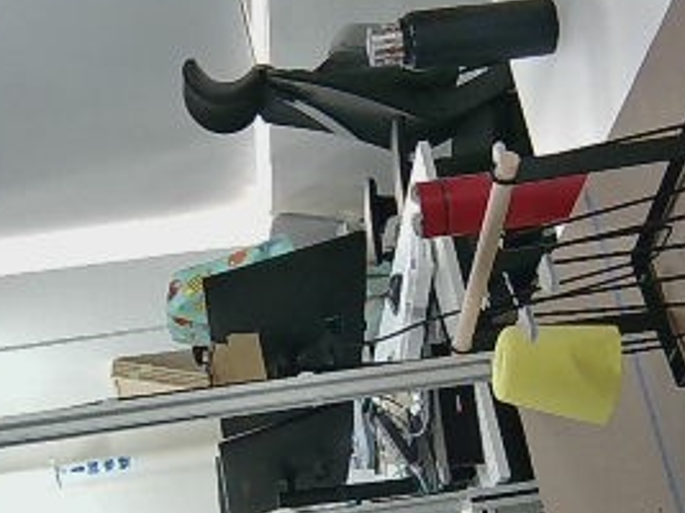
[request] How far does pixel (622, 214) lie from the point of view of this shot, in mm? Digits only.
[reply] 1059
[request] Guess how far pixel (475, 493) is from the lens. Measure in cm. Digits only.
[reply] 187.0
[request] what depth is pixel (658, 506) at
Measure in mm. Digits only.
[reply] 1054
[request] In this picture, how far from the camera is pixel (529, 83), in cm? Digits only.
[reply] 161.1
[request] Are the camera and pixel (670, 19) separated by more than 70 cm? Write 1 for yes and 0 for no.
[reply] 1
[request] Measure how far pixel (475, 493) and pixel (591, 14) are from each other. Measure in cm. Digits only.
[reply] 82.5
